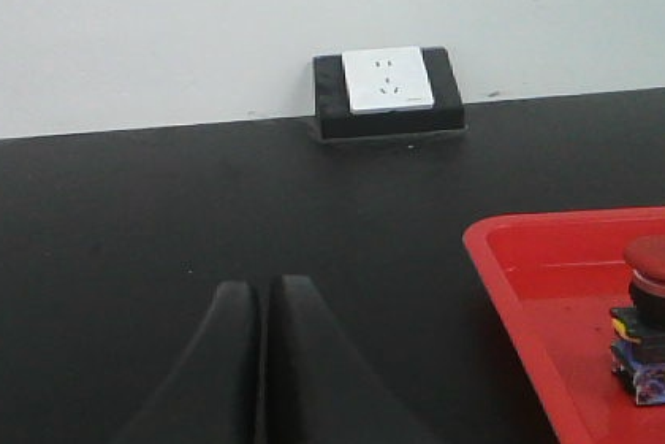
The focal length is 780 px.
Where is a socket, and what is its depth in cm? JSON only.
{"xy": [385, 80], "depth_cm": 83.0}
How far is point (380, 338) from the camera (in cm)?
46.2
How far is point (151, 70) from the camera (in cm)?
88.5
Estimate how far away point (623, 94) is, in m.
0.887
